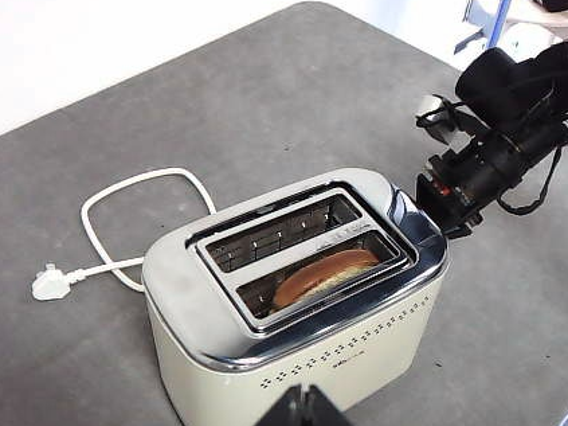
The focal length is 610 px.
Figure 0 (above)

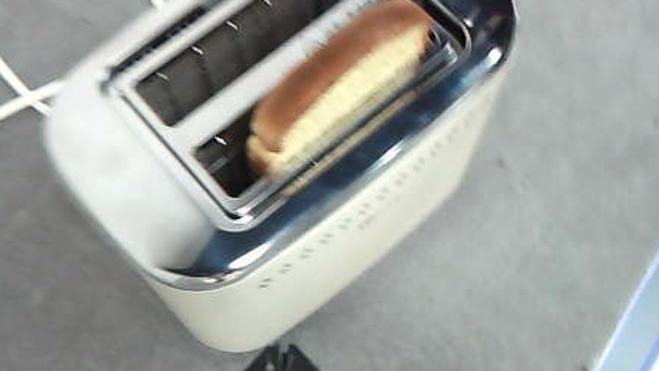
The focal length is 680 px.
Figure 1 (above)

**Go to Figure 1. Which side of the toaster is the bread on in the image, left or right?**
Right.

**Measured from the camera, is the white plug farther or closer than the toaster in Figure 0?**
Farther.

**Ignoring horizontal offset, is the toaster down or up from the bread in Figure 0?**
Down.

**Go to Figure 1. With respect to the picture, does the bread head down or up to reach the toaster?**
Down.

